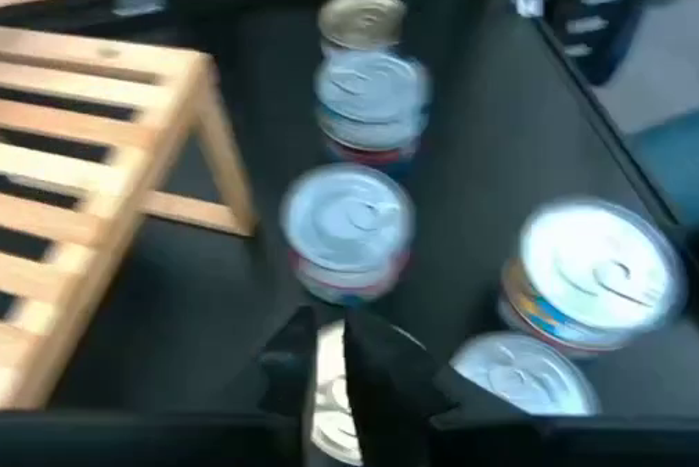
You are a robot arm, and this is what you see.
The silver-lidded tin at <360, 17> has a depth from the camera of 0.433 metres.
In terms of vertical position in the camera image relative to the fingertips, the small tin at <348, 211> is further up.
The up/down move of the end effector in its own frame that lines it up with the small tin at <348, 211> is 0.028 metres down.
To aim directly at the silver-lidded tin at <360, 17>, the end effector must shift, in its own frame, up.
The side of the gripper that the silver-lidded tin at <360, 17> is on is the right.
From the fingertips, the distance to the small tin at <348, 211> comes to 0.205 metres.
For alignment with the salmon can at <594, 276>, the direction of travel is right.
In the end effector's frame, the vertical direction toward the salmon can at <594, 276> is down.
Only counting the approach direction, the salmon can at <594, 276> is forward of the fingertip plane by 0.140 metres.
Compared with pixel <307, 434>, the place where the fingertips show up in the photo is higher.
